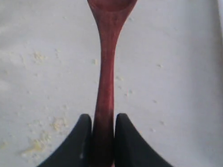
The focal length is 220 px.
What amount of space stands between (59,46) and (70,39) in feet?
0.04

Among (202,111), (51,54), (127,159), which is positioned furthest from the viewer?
(51,54)

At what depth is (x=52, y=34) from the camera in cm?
19.2

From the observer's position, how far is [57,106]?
0.17 meters

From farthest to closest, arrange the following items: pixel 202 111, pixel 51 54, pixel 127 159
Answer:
pixel 51 54 > pixel 202 111 > pixel 127 159

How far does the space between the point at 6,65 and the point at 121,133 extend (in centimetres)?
13.4

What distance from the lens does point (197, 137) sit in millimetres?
159

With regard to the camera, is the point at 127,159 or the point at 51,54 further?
the point at 51,54

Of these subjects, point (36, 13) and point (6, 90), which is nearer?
point (6, 90)

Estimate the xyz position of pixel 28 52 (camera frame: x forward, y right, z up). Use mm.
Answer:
(188, -71, 27)

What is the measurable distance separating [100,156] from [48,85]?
94 mm

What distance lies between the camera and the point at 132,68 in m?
0.18

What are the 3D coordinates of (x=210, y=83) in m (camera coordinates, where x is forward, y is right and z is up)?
(0.170, 0.074, 0.000)

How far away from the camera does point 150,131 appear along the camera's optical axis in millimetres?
162

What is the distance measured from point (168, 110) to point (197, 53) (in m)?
0.05

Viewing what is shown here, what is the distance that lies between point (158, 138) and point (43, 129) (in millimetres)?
84

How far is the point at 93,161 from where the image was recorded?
0.10 meters

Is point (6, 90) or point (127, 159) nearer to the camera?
point (127, 159)

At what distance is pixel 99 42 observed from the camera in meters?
0.18

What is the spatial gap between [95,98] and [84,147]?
0.09m

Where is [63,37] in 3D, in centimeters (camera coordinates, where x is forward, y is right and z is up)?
(19.0, -4.2, 4.0)

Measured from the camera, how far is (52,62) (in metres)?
0.18

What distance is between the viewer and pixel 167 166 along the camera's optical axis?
7.5 cm
